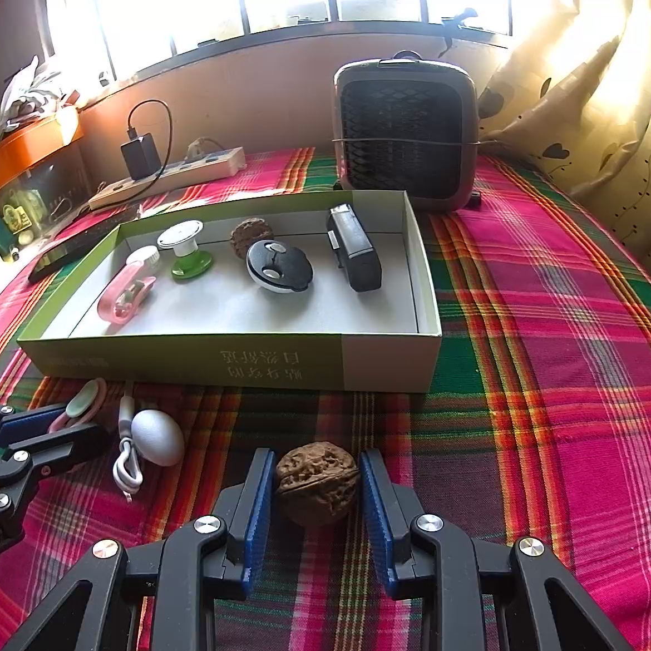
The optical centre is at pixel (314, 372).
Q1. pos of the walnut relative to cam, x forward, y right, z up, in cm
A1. (10.3, 0.1, -3.4)

